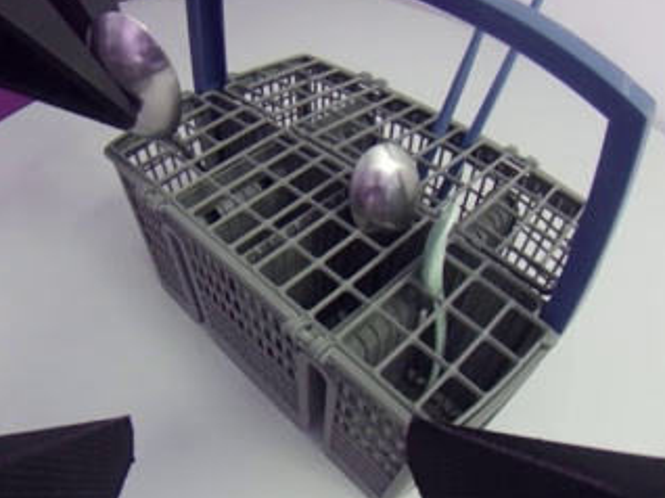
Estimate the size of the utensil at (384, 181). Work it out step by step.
Real size ~ 3.3 cm
Edges: (384, 143), (384, 231)
Size in pixels = 231 - 143 = 88 px
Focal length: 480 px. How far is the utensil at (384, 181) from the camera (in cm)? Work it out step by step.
Depth = focal length * real size / size in pixels = 480 * 3.3 / 88 = 18.0 cm
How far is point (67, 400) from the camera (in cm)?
27.9
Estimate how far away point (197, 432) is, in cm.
26.3
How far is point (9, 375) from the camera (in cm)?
29.1
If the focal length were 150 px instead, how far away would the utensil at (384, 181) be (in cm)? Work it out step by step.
Depth = focal length * real size / size in pixels = 150 * 3.3 / 88 = 5.6 cm
